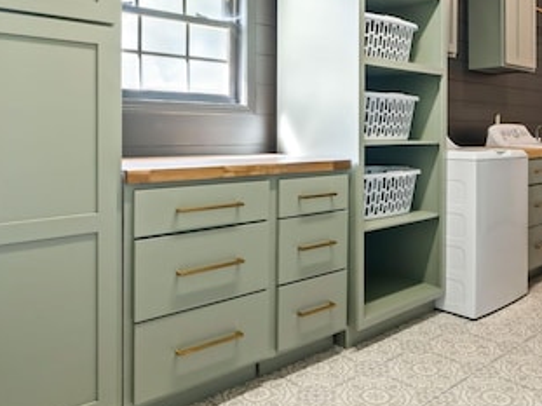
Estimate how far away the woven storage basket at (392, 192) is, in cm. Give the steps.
Edge pixels: (362, 189), (415, 189)
Actual size ~ 26.3 cm
Apparent size = 415 - 362 = 53 px
Focal length ~ 510 px
Distance from the camera = focal length * actual size / apparent size = 510 * 26.3 / 53 = 253.1 cm
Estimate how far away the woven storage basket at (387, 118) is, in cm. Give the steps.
Edge pixels: (363, 115), (414, 115)
Actual size ~ 25.1 cm
Apparent size = 414 - 363 = 51 px
Distance from the camera = focal length * actual size / apparent size = 510 * 25.1 / 51 = 251.0 cm
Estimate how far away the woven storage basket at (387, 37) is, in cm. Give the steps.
Edge pixels: (364, 29), (418, 29)
Actual size ~ 26.3 cm
Apparent size = 418 - 364 = 54 px
Distance from the camera = focal length * actual size / apparent size = 510 * 26.3 / 54 = 248.4 cm
